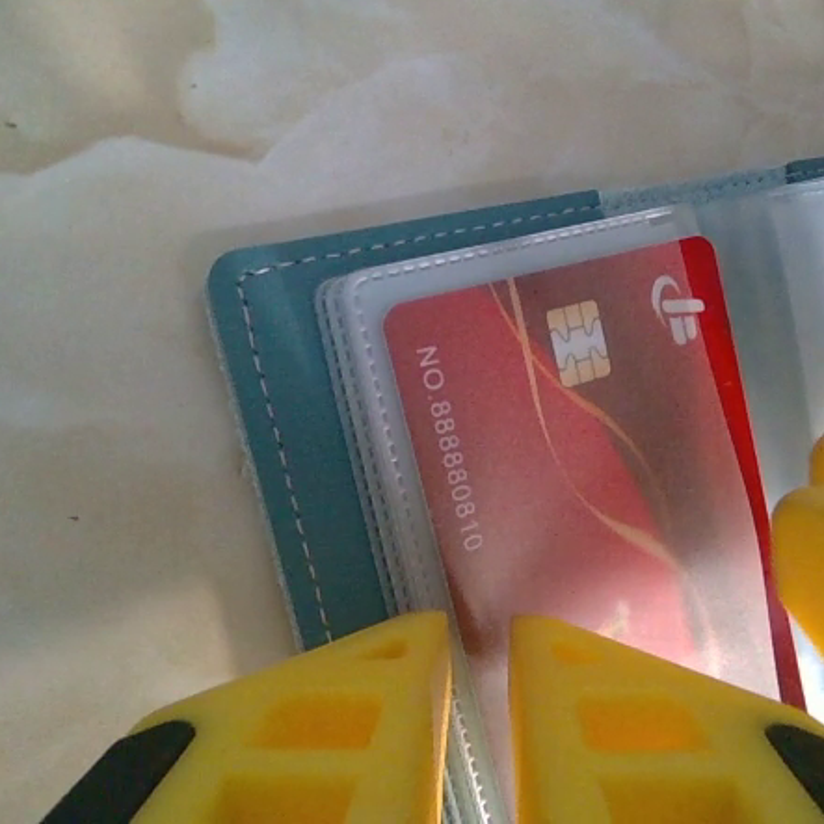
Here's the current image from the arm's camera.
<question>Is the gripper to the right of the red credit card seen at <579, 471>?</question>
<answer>no</answer>
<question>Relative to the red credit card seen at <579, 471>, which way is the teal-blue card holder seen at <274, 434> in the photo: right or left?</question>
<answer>left</answer>
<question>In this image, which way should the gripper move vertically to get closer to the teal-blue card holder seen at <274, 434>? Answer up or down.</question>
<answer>up</answer>
